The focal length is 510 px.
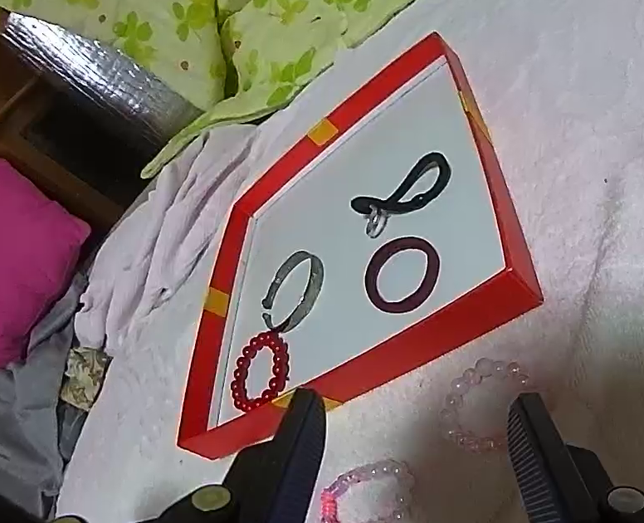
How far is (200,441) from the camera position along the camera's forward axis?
1.085ft

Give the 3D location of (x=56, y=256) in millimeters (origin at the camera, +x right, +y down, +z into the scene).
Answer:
(-532, -12, 920)

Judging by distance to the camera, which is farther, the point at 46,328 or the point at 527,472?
the point at 46,328

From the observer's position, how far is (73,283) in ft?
3.047

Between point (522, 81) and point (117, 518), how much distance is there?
1.793 ft

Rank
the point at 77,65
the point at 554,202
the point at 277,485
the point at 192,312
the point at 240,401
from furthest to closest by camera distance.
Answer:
the point at 77,65 > the point at 192,312 > the point at 240,401 > the point at 554,202 > the point at 277,485

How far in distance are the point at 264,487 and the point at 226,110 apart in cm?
78.6

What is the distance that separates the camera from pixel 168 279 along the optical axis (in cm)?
72.5

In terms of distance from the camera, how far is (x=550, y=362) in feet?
0.628

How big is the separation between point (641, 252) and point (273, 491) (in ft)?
0.585

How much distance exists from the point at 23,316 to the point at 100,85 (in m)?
0.558

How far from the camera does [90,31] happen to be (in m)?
0.945

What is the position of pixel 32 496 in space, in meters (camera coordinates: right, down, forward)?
(-0.544, 0.412, 0.748)

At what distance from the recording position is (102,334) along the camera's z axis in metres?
0.838

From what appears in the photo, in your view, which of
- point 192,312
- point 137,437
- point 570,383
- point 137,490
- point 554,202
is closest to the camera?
point 570,383

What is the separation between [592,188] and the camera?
0.223 meters

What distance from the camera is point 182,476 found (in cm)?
39.2

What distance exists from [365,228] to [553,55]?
175 millimetres

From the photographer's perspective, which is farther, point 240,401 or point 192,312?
point 192,312

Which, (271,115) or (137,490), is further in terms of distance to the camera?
(271,115)

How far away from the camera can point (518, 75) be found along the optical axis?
315 millimetres

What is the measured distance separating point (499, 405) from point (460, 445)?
0.081 feet

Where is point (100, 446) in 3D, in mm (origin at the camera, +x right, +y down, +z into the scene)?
(-312, 245, 620)
